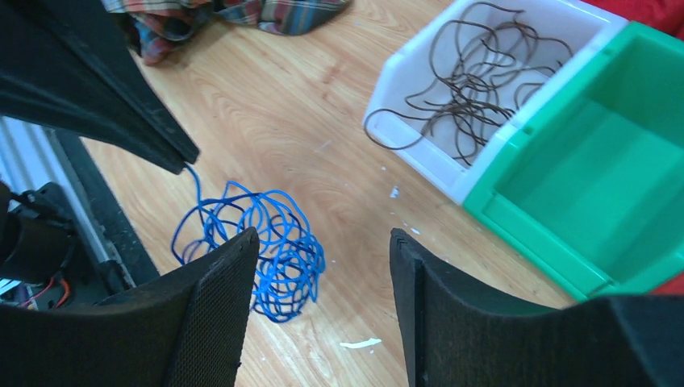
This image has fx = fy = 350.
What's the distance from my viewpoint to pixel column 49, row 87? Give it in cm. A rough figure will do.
approximately 10 centimetres
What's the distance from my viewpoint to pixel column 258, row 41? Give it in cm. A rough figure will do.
approximately 45 centimetres
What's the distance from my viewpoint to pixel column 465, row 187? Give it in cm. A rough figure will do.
approximately 28 centimetres
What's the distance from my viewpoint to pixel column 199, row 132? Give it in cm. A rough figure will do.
approximately 42 centimetres
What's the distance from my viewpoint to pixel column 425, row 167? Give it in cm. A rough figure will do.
approximately 30 centimetres
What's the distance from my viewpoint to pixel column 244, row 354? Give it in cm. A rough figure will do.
approximately 30 centimetres
